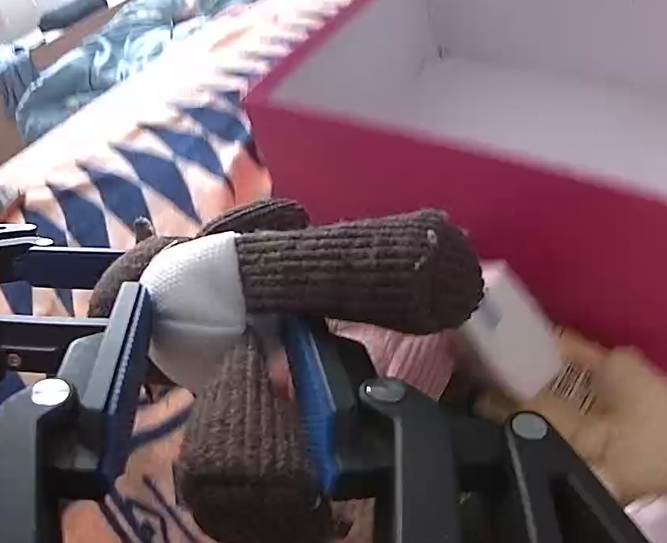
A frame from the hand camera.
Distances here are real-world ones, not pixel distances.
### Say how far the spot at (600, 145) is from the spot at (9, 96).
about 82.4 inches

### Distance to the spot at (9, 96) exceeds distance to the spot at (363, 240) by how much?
about 59.3 inches

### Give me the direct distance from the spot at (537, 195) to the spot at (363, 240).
about 3.9 inches

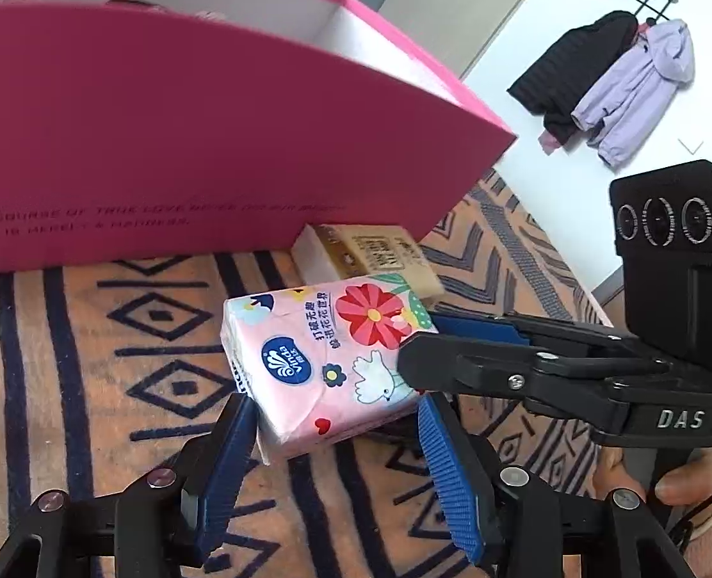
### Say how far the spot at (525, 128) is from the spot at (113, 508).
about 72.4 inches

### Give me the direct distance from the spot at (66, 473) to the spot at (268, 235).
about 5.4 inches

